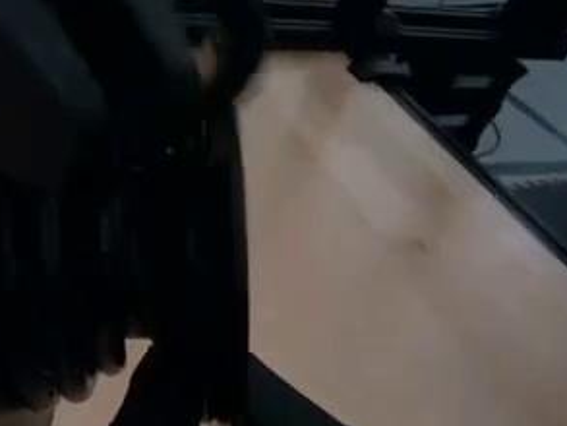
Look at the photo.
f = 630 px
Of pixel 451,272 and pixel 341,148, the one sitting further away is pixel 341,148.
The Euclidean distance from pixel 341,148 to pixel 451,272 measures 12.8 centimeters.
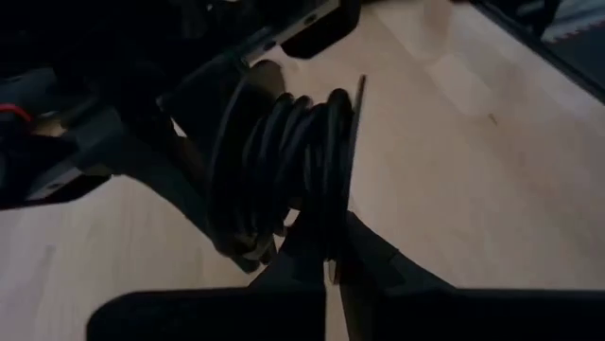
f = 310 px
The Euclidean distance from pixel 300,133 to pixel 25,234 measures 32.6 centimeters.
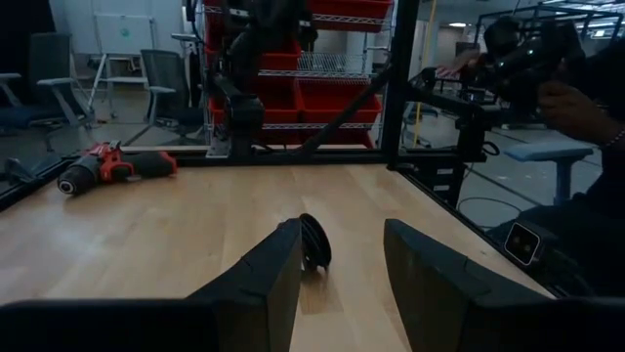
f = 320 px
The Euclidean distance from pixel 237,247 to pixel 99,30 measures 510.1 centimeters.
